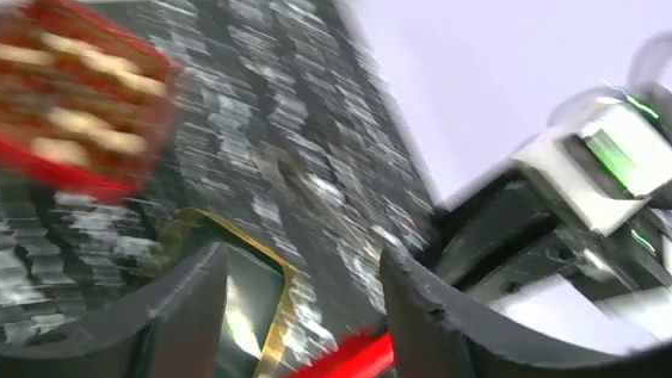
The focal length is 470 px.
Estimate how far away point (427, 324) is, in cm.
9.8
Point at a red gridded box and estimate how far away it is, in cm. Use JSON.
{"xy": [25, 10], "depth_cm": 48.6}
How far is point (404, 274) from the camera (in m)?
0.119
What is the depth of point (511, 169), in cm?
26.4
